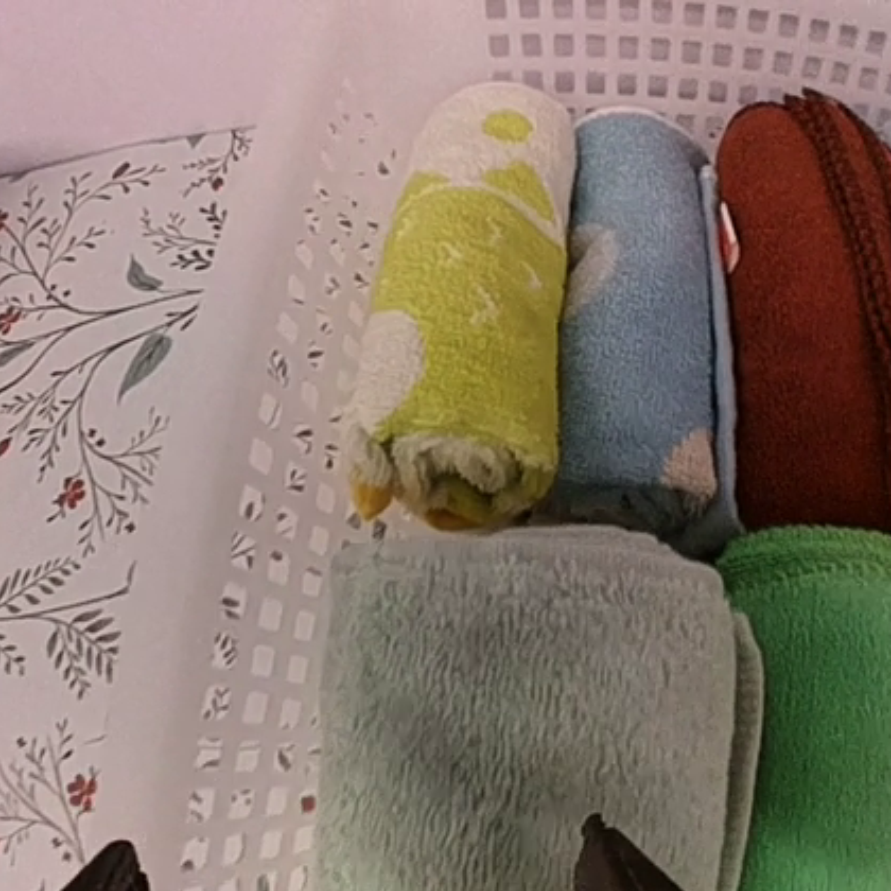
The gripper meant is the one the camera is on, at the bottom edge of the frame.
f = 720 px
- Closer to the TCP: the sage green towel seen at <527, 684> or the white basket seen at <361, 85>?
(1) the white basket
(2) the sage green towel
- (2)
